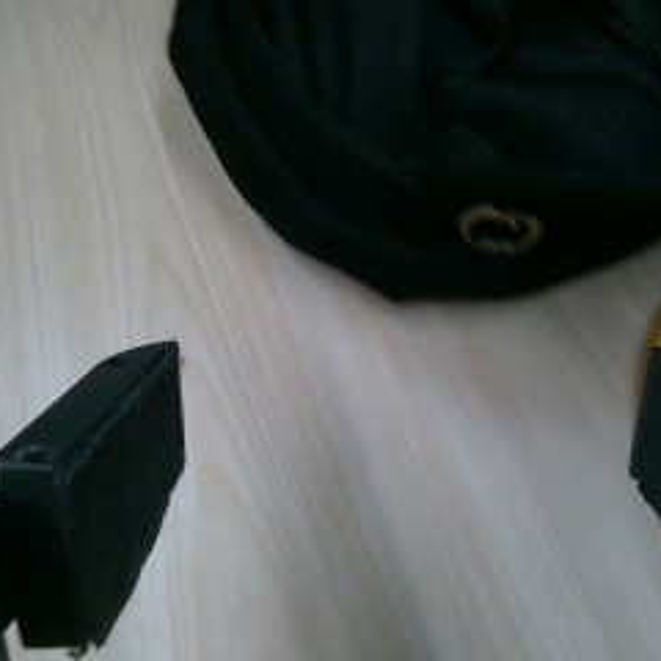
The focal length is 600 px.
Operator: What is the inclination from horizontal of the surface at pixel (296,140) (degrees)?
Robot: 67
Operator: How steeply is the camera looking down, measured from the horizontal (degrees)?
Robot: 61
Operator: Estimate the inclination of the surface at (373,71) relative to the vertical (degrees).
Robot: 80
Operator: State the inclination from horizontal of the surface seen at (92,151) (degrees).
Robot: 0
